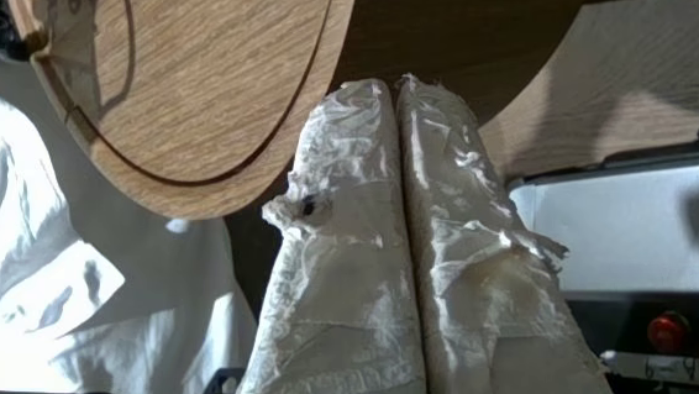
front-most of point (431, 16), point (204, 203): point (431, 16)
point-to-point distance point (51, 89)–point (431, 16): 318 mm
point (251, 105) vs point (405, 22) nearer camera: point (405, 22)
